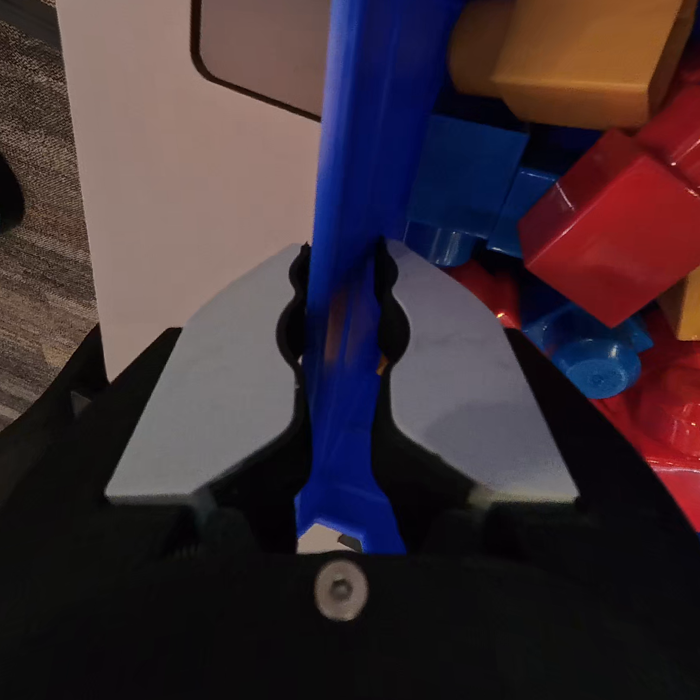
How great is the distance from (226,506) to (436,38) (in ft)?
0.400

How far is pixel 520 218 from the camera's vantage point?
14.0cm

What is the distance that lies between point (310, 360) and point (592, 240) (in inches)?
3.25

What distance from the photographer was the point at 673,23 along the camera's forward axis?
0.087 meters

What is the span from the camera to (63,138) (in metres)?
1.037

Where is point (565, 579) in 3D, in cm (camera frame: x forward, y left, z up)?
(5.8, -2.6, -2.7)

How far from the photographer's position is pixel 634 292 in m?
0.121

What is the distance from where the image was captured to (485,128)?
12.6 cm

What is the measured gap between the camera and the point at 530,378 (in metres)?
0.083

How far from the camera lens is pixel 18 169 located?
3.746 ft

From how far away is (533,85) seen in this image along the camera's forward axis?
4.08 inches

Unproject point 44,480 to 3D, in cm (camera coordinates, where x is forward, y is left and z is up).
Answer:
(6.7, 4.5, -1.8)

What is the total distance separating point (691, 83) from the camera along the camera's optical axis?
10.2 centimetres

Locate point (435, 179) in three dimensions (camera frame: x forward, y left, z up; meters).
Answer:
(0.140, -0.029, 0.059)
